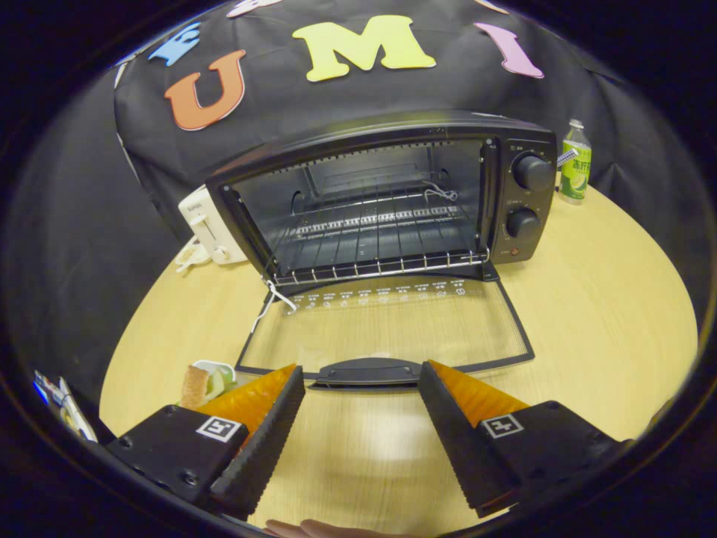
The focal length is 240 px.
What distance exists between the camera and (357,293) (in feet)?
0.912

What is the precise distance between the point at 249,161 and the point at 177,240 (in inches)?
34.58

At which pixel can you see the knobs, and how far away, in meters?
(523, 223), 0.185 meters

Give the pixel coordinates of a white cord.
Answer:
(292, 305)

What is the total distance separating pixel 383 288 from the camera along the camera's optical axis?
27.6cm

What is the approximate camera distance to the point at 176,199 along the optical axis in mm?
642

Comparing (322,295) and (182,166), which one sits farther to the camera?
(182,166)

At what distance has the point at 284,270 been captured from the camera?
28.0cm

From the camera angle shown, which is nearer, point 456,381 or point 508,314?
point 456,381

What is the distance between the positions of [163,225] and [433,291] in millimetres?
983

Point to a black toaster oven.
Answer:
[393, 198]

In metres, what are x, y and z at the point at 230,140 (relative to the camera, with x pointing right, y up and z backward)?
(-0.375, 0.430, -0.527)

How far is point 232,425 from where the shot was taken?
6.1cm

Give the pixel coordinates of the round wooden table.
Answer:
(609, 299)

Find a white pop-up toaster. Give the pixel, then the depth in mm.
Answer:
(210, 228), 316 mm

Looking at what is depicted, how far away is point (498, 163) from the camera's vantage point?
0.158 metres

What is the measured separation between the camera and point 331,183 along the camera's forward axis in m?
0.438

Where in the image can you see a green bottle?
(575,162)

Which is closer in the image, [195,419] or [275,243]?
[195,419]

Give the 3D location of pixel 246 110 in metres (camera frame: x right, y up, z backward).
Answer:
(-0.315, 0.509, -0.469)

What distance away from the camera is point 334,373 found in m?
0.181

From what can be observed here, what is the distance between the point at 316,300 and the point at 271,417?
0.671 ft

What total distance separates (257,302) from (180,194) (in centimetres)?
69.6
